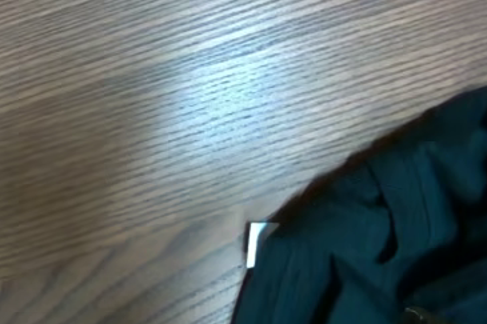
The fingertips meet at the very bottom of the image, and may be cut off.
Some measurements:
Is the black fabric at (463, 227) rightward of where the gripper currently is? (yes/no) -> Yes.
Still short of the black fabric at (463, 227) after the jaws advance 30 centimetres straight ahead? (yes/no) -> No.
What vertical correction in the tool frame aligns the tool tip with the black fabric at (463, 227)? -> Down 5.9 centimetres.
